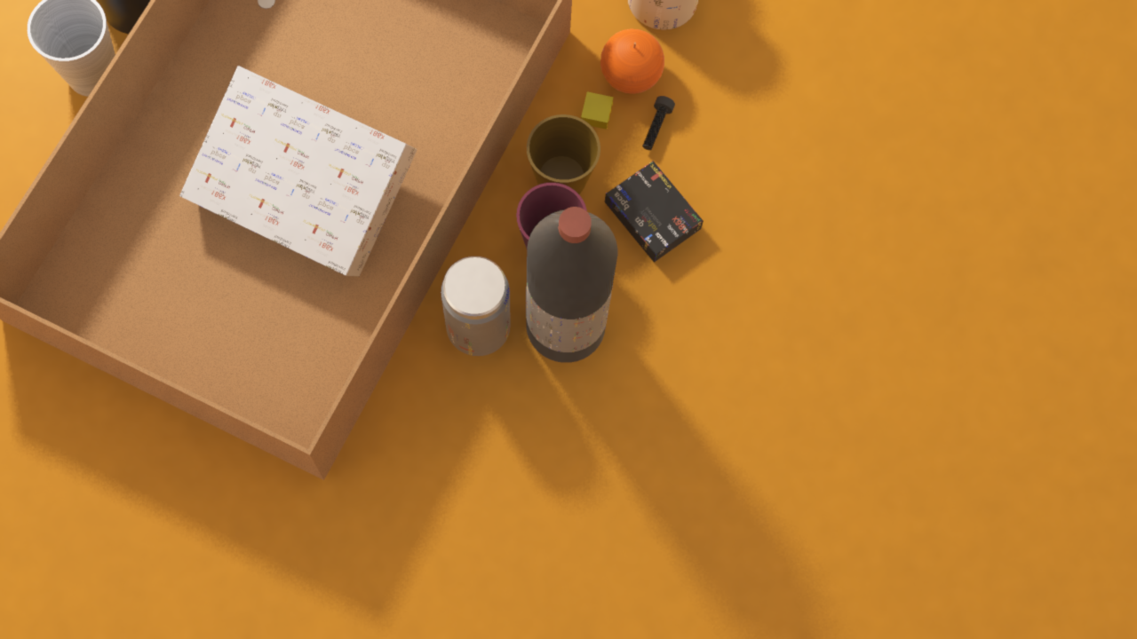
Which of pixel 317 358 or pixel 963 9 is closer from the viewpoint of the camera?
pixel 317 358

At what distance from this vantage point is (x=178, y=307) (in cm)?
174.5

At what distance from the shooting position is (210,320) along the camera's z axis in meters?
1.741

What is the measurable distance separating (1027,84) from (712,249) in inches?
16.99

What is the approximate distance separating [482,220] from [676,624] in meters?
0.497

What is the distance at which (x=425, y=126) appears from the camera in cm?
182.0

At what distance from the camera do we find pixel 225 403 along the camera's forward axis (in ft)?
5.620

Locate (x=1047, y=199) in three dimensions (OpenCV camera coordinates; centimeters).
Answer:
(55.0, -13.8, 181.8)

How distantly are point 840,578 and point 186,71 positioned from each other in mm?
934

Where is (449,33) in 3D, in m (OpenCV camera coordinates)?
(-0.140, -0.336, 1.858)

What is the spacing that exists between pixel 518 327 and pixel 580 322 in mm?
159

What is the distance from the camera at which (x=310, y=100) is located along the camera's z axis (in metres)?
1.712

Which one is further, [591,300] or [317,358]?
[317,358]

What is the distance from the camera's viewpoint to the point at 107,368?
169.5 cm

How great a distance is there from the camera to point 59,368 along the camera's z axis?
1.723m

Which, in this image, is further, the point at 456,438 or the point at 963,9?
the point at 963,9

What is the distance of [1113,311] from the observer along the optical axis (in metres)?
1.778

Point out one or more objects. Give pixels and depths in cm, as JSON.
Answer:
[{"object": "cup", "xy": [71, 39], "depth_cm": 180.5}]
